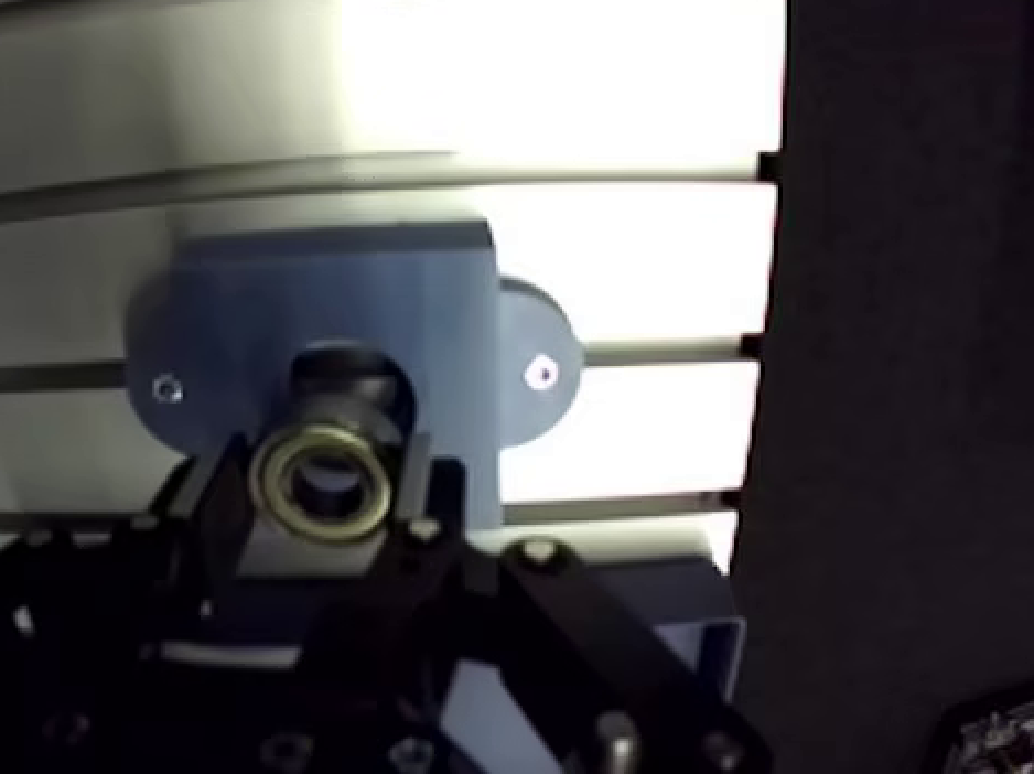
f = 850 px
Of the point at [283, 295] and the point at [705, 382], the point at [705, 382] is lower.
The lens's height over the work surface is 201 mm.
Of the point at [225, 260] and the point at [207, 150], the point at [225, 260] is higher.
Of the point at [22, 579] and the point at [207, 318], the point at [207, 318] is lower.
